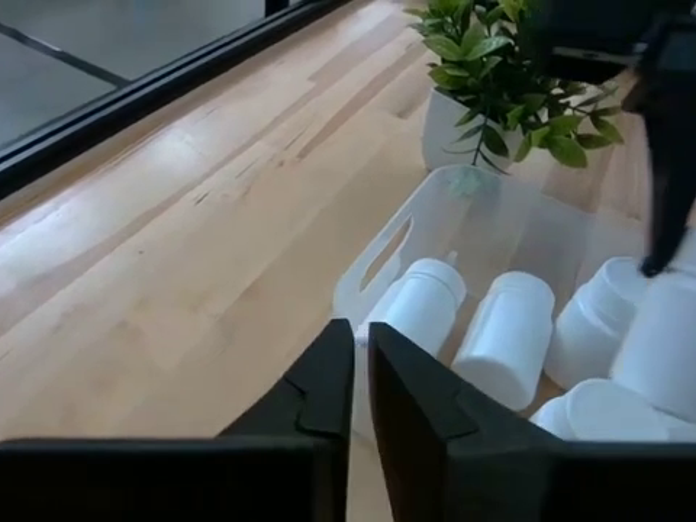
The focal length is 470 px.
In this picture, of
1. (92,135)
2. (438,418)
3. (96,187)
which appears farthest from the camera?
(92,135)

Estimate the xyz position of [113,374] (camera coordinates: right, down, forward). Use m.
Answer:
(-0.124, 0.060, 0.240)

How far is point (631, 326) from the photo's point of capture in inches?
8.39

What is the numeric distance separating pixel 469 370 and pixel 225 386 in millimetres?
125

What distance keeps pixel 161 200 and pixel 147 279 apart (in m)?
0.074

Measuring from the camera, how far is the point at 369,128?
0.429m

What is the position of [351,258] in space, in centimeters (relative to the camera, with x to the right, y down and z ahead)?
(0.2, -0.1, 31.7)

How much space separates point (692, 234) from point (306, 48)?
1.431 ft

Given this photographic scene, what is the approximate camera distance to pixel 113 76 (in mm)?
2111

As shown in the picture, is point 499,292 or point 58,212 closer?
point 499,292

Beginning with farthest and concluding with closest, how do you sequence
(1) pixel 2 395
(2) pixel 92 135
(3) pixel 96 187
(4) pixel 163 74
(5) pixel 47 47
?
1. (5) pixel 47 47
2. (4) pixel 163 74
3. (2) pixel 92 135
4. (3) pixel 96 187
5. (1) pixel 2 395

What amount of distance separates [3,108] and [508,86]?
88.29 inches

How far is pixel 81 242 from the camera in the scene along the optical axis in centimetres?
29.7

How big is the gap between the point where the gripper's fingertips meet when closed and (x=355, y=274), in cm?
10.9

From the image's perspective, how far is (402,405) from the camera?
0.073 metres

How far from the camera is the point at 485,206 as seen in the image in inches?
12.41

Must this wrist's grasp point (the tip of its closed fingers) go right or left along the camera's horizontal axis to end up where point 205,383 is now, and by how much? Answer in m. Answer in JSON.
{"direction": "left", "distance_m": 0.080}

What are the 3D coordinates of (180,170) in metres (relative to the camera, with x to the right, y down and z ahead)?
(-0.130, -0.070, 0.358)

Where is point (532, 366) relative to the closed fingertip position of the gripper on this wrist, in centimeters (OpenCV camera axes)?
(8.7, 3.2, 12.6)

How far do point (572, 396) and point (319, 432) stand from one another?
0.537 ft

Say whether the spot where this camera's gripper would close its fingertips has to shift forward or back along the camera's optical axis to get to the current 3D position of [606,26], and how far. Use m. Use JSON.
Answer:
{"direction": "forward", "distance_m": 0.071}

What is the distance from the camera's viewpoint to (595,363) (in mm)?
247

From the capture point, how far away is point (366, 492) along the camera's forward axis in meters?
0.218

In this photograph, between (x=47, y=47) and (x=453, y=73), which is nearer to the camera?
(x=453, y=73)

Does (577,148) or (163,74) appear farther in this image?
(163,74)

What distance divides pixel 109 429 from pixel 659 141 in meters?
0.273

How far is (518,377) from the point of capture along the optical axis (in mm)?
229
